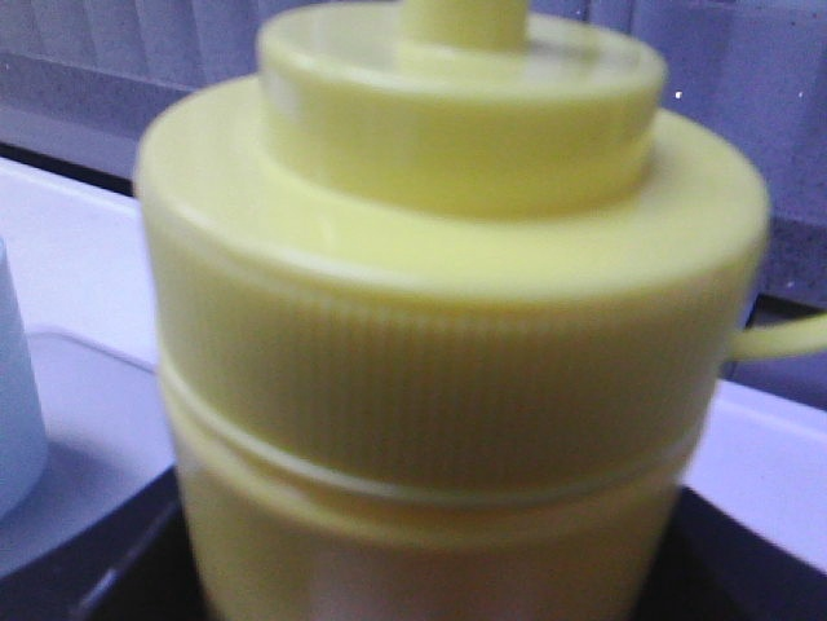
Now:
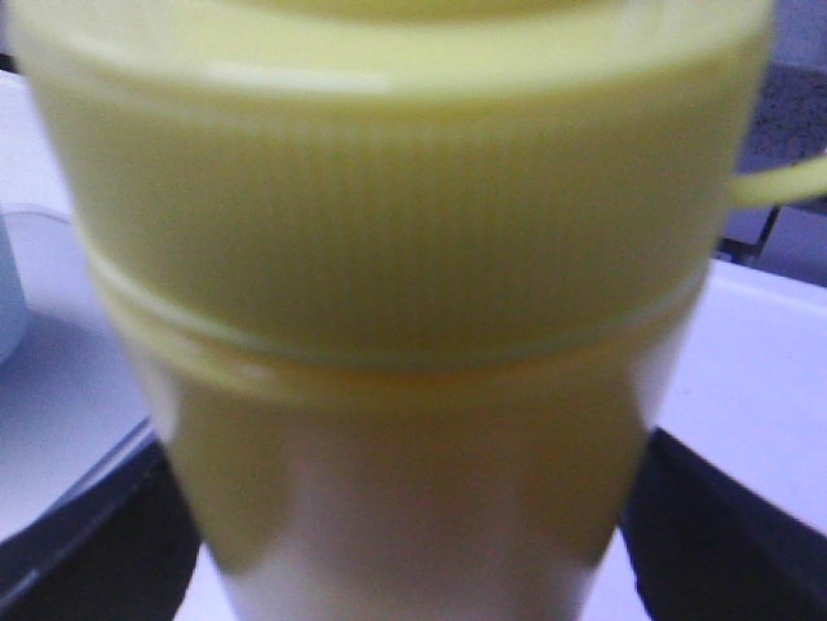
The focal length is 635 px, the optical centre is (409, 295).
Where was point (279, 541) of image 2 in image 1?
out of view
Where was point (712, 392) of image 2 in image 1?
hidden
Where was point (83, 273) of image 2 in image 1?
[102, 400]
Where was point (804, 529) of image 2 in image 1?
on the gripper
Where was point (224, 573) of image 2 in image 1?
out of view
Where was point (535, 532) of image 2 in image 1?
out of view
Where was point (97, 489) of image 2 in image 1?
on the gripper
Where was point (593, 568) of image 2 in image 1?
out of view
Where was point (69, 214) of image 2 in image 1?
[88, 334]
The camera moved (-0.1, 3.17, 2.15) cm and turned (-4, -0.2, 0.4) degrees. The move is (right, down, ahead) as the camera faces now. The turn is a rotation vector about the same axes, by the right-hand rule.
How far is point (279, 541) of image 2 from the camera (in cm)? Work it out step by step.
Match in image 1: out of view, so can't triangulate
Estimated depth ≈ 9.6 cm
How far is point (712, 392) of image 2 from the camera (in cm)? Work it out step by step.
Match in image 1: hidden, so can't triangulate
Estimated depth ≈ 24.2 cm
